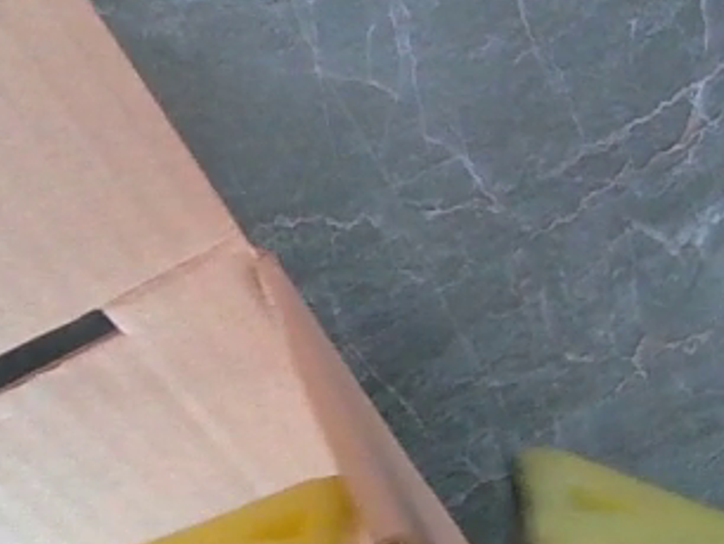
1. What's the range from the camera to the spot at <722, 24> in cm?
about 18.5 cm
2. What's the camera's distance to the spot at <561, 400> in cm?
about 20.2 cm
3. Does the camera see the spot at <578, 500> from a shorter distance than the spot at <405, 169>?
yes
